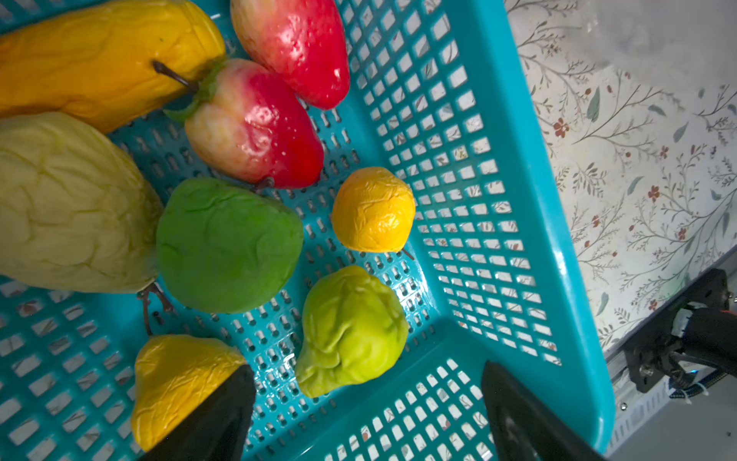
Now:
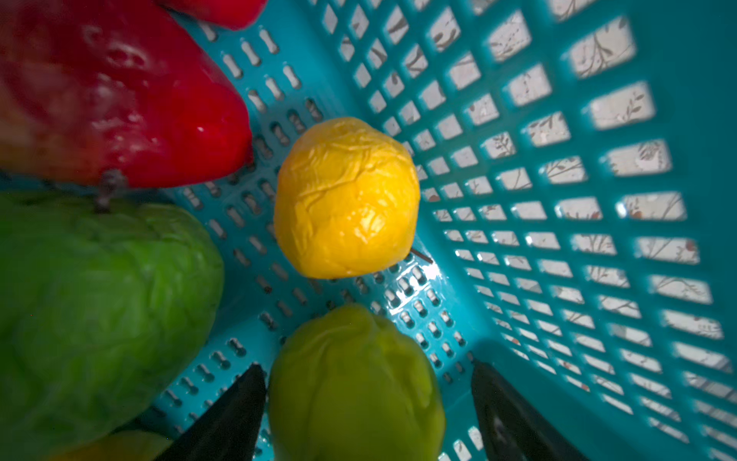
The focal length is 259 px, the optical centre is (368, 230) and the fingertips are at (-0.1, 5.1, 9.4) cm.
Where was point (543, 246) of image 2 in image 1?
[474, 246]
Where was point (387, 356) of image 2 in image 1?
[378, 294]
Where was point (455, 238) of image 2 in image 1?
[430, 244]
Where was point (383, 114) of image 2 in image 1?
[397, 167]
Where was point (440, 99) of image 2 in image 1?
[430, 167]
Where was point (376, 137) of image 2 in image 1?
[398, 181]
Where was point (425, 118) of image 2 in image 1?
[421, 174]
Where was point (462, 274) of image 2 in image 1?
[431, 267]
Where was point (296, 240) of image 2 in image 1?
[355, 225]
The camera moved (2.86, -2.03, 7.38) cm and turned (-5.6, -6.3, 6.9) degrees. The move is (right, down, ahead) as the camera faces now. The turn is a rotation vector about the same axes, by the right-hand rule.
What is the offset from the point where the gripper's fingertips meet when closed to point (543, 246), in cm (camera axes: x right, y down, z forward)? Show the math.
Same point in image 1: (474, 246)
Lens distortion: small
With the camera's turn undone = (474, 246) rotated by (5.6, 6.3, -6.9) degrees = (509, 206)
Disparity in y = 206 - 246 = -40 px
Pixels from centre = 206 - 230 = -24 px
Depth = (focal length * move down - pixels from centre * move ahead) / disparity = (259 * (-2.03) - (-24) * 7.38) / (-40) = (-525.77 - (-177.12)) / (-40) = -348.65 / (-40) = 8.7 cm
Right of the camera = (x - centre x) * depth / focal length = (543 - 368) * 8.7 / 259 = 5.9 cm
Down from the camera = (y - centre y) * depth / focal length = (246 - 230) * 8.7 / 259 = 0.5 cm
Offset = (right, down, depth) - fingertips = (5.9, 0.5, 8.7) - (-0.1, 5.1, 9.4) = (6.0, -4.6, -0.7) cm
Would closing now pinch that exact spot? no
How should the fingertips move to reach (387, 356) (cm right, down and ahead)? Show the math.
Same point in image 1: (378, 294)
Lens distortion: small
With the camera's turn undone = (378, 294) rotated by (5.6, 6.3, -6.9) degrees = (412, 265)
Disparity in y = 265 - 356 = -91 px
Pixels from centre = 265 - 230 = 35 px
Depth = (focal length * move down - pixels from centre * move ahead) / disparity = (259 * (-2.03) - 35 * 7.38) / (-91) = (-525.77 - 258.3) / (-91) = -784.07 / (-91) = 8.6 cm
Right of the camera ≈ 0.6 cm
Down from the camera ≈ 3.9 cm
Offset = (right, down, depth) - fingertips = (0.6, 3.9, 8.6) - (-0.1, 5.1, 9.4) = (0.7, -1.2, -0.8) cm
Would closing now pinch that exact spot? maybe
